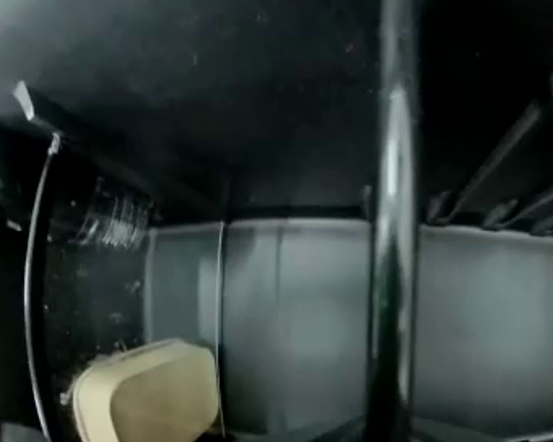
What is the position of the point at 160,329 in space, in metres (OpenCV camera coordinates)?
(-0.186, 0.150, 0.366)

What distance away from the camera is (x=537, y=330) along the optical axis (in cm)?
17.2

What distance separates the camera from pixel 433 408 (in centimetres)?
19.8

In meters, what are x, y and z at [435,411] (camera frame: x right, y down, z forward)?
(0.180, 0.232, 0.196)

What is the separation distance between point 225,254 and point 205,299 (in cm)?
6.8

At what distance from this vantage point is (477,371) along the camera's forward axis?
191 mm

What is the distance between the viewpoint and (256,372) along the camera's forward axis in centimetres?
29.5

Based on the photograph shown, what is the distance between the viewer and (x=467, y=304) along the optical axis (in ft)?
0.719

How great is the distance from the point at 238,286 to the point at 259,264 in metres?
0.042

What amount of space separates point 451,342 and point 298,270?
213mm

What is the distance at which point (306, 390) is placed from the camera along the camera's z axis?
266 mm

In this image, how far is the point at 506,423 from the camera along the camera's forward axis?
5.89 inches

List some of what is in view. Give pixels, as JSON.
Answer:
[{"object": "beige container", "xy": [148, 397]}, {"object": "shelf", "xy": [387, 189]}]

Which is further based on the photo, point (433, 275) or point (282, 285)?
point (282, 285)

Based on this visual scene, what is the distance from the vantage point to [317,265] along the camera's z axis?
0.985 ft

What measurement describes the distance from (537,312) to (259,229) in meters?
0.392
